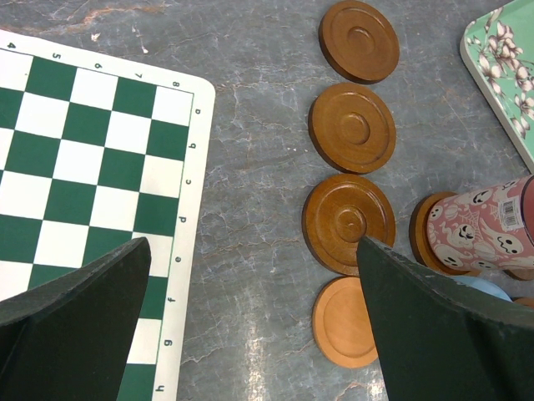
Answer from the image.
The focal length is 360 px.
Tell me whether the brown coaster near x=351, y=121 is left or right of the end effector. right
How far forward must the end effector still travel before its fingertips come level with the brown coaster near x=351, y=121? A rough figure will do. 10 inches
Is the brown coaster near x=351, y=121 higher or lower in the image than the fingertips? higher
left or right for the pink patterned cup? right
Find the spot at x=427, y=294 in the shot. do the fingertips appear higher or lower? higher
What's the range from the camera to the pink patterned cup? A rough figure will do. 12 inches
